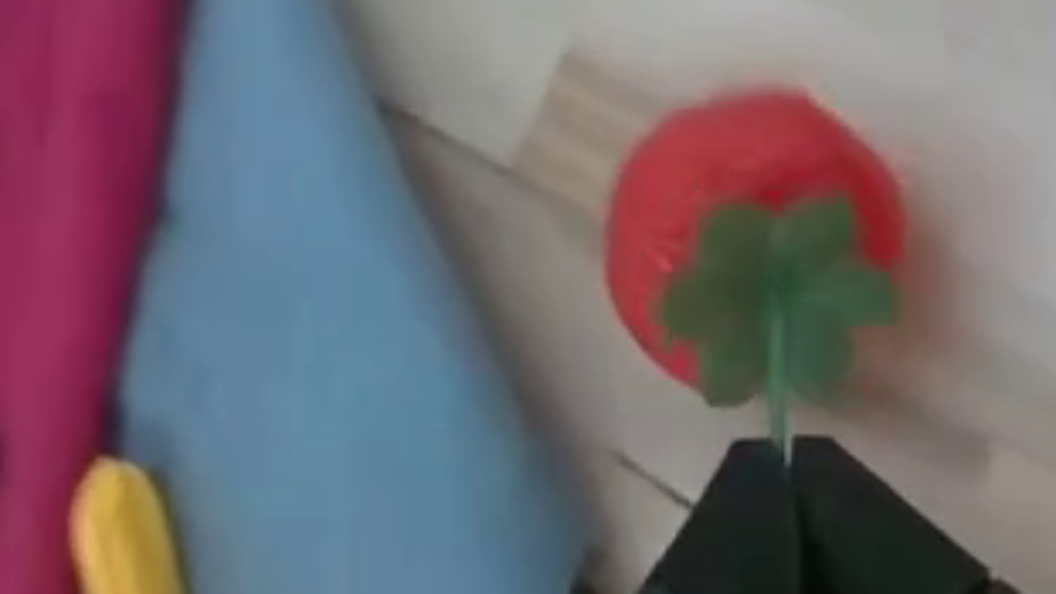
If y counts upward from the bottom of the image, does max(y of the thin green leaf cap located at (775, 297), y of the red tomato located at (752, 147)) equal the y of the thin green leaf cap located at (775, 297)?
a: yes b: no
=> b
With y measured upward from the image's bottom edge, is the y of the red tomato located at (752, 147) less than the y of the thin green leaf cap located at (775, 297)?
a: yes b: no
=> b
